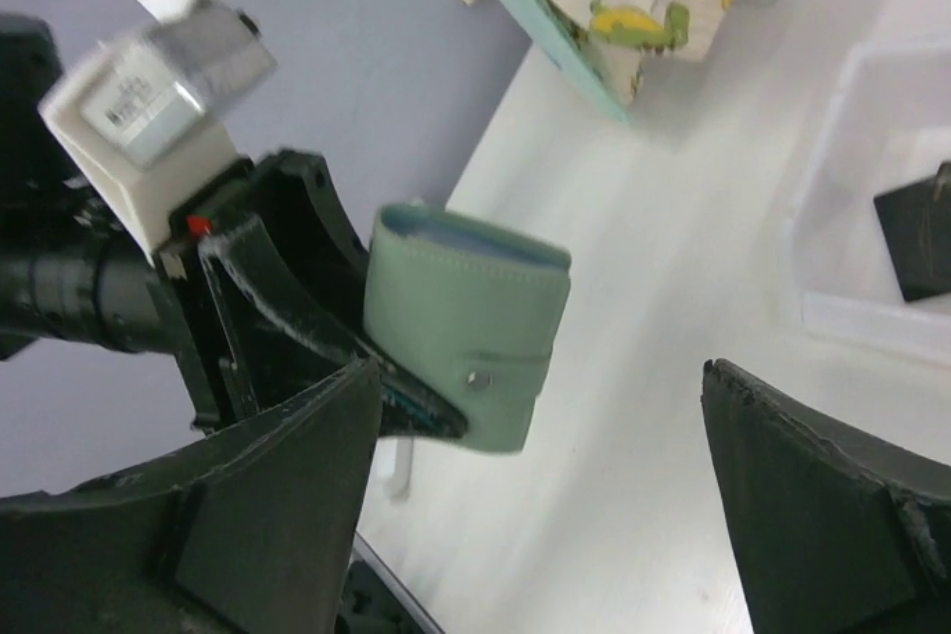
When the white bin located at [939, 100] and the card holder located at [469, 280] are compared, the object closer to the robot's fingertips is the card holder.
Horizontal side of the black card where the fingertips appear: left
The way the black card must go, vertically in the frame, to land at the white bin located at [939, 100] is up.
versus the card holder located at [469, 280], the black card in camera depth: farther
